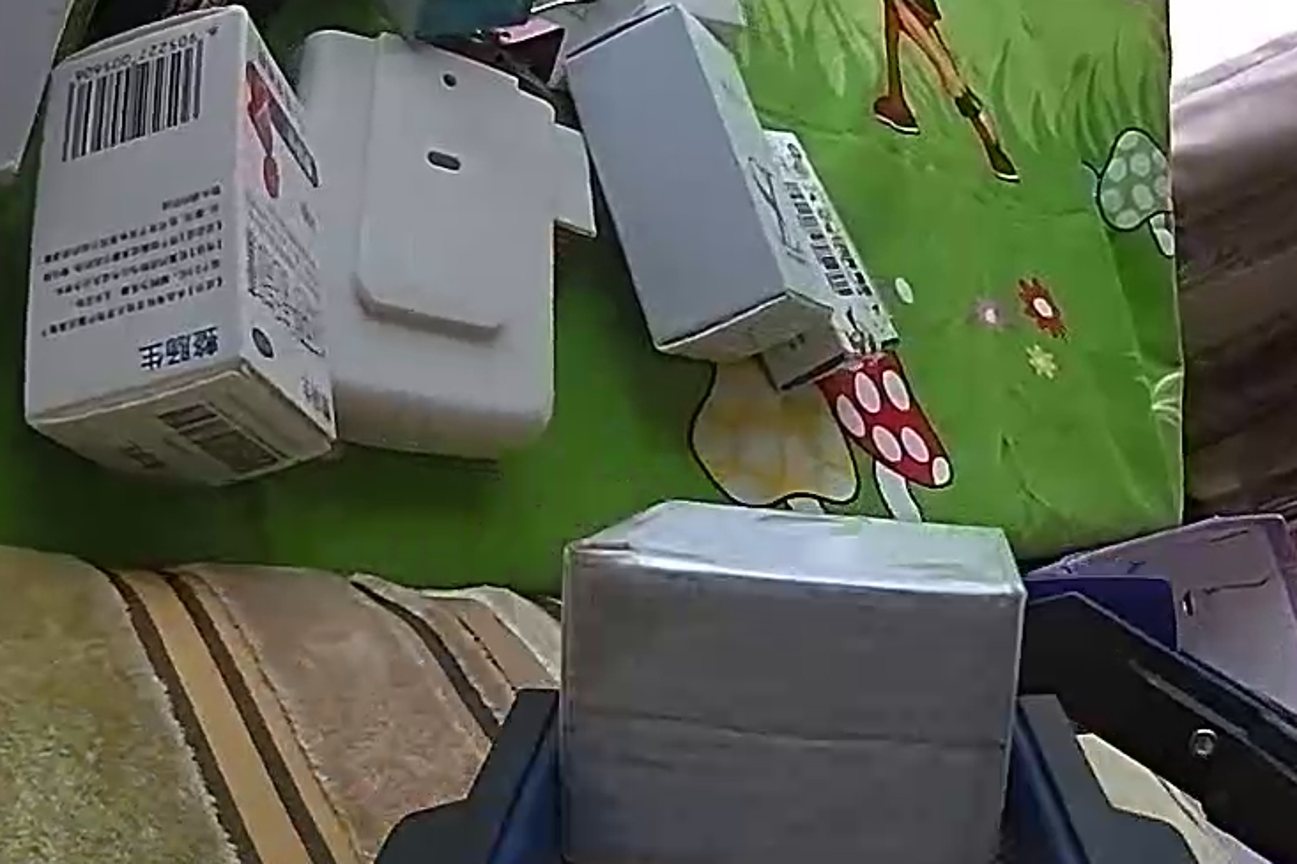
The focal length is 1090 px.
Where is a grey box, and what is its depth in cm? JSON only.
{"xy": [795, 714], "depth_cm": 10.2}
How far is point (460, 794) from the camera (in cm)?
14.0
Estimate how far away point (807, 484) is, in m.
0.307
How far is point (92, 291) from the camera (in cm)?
14.1
